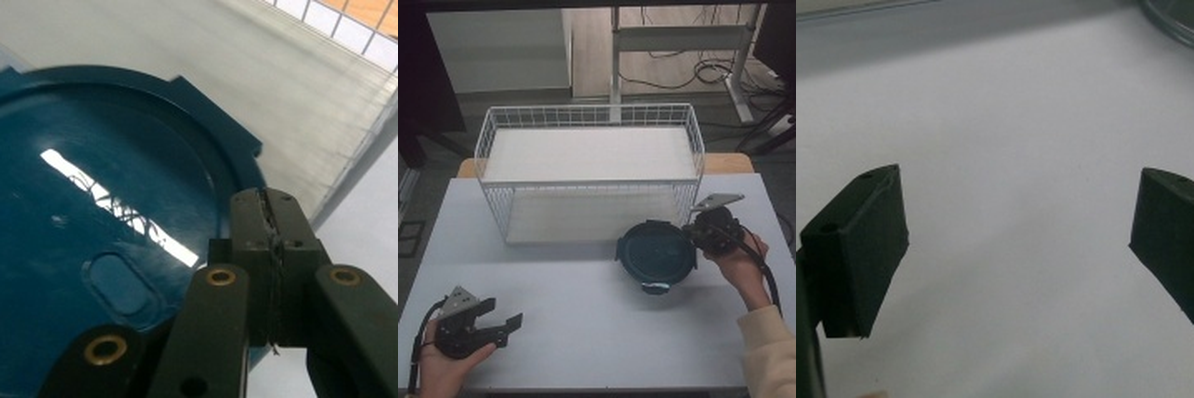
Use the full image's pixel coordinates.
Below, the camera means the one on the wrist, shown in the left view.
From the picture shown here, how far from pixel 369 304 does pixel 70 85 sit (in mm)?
128

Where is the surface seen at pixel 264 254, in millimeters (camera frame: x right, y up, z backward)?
(15, -12, -79)

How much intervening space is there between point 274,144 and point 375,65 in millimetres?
108

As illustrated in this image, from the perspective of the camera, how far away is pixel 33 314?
0.315ft

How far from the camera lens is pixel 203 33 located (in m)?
0.252

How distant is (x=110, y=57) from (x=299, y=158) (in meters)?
0.139

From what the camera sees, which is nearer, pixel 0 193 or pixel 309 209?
pixel 0 193

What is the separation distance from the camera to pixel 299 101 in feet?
0.751

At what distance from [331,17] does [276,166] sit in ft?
0.471

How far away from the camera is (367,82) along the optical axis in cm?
23.9

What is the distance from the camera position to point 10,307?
0.097m

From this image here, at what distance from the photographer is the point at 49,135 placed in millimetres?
129

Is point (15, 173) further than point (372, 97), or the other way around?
point (372, 97)

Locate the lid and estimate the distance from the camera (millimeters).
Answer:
[30,249], 104 millimeters

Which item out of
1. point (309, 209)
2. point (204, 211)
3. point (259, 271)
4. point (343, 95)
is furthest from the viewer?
point (343, 95)

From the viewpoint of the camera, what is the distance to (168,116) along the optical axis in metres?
0.138

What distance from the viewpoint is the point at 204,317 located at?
2.37 inches

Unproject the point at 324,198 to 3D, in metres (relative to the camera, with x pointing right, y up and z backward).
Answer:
(0.071, 0.000, -0.199)
